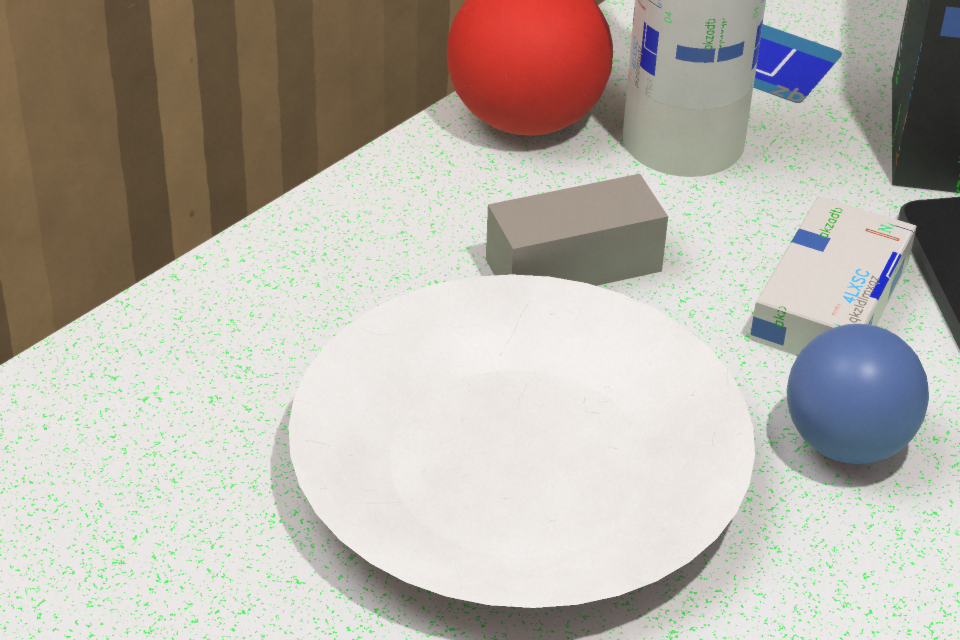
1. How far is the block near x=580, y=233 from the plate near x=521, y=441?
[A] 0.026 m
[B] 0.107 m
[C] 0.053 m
B
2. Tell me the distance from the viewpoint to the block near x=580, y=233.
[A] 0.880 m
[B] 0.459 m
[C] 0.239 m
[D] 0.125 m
A
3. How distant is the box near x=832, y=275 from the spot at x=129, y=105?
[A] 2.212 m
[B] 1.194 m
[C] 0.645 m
C
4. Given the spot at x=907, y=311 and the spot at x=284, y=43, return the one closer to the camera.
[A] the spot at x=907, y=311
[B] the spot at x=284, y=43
A
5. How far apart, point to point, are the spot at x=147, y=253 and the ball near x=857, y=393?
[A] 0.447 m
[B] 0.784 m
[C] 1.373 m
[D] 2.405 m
B
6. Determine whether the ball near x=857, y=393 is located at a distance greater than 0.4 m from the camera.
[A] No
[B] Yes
B
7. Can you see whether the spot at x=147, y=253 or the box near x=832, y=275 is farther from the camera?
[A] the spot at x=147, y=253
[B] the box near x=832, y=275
A
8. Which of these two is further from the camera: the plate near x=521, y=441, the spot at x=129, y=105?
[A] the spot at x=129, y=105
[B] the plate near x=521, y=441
A
